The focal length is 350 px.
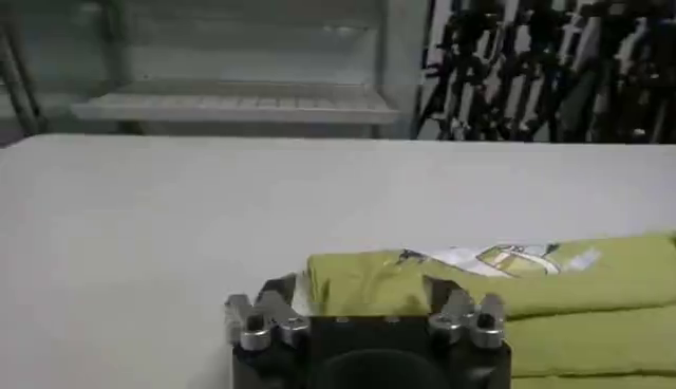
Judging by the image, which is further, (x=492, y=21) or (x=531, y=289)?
(x=492, y=21)

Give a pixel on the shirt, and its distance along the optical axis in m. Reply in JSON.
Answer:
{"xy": [370, 283], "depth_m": 0.273}

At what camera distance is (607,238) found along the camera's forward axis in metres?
0.351

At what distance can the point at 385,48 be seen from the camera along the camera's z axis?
4.074ft

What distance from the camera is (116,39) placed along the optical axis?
1168 mm

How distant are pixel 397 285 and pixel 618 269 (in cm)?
20.4

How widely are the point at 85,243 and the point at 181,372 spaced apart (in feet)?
0.586

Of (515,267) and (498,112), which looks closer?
(515,267)

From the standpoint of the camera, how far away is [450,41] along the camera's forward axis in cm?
119.4

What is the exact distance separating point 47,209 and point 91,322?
192 mm

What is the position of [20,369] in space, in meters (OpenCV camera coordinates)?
(-0.182, 0.097, 0.199)

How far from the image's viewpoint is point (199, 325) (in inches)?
9.18

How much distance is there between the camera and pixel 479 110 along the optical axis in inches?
42.47

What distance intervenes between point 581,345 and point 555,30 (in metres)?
1.223

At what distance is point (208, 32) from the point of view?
1.206 metres

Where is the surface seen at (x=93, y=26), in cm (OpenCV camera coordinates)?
(-79.0, -55.2, 111.1)

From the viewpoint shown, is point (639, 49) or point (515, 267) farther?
point (639, 49)

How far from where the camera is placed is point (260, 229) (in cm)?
34.0
